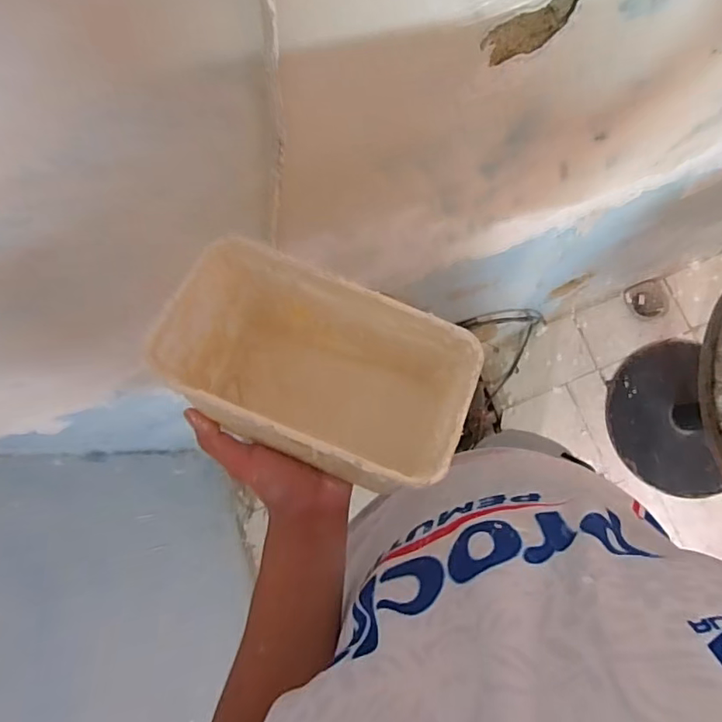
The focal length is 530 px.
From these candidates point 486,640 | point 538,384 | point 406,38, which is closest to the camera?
point 486,640

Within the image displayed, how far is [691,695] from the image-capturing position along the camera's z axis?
0.18 meters

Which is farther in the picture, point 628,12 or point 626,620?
point 628,12

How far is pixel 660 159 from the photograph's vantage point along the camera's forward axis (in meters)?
0.61

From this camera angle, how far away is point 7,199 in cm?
32.3

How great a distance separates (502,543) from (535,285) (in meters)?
0.83

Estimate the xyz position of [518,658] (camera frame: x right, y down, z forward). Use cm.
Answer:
(7.1, 13.0, 23.7)

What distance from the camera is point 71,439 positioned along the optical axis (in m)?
0.95

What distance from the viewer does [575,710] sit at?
0.20 metres

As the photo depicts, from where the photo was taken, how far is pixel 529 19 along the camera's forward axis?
0.31 meters

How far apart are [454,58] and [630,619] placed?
32.4 cm

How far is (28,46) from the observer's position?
0.24 m

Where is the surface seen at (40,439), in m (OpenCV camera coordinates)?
(-0.487, 0.117, 0.889)

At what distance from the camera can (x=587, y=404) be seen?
149.9cm

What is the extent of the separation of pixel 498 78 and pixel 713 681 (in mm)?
358

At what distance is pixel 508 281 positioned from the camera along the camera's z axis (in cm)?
94.8

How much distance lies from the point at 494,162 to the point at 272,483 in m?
0.35

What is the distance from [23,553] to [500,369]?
115.3 centimetres

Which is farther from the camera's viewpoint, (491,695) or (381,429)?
(381,429)

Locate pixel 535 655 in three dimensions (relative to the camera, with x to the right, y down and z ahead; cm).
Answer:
(7.7, 12.7, 23.3)

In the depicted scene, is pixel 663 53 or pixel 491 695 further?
pixel 663 53

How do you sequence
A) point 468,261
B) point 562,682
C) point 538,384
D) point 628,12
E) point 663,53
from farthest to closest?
point 538,384 > point 468,261 > point 663,53 > point 628,12 > point 562,682
